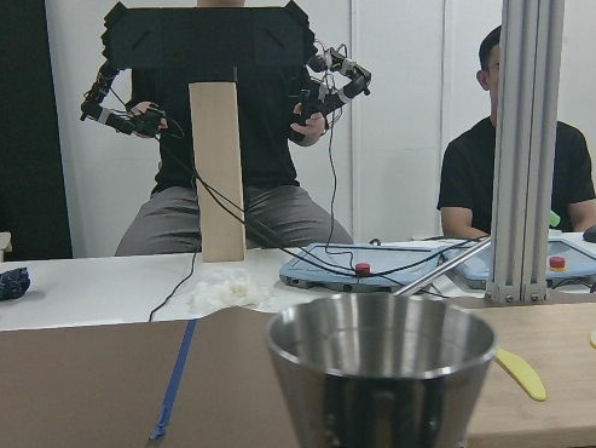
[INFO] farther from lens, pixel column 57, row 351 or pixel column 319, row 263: pixel column 319, row 263
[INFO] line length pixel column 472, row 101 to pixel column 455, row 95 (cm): 8.8
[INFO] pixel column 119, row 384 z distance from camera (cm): 53.5
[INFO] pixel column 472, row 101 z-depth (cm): 258.5
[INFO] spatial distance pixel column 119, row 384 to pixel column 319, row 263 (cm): 63.8
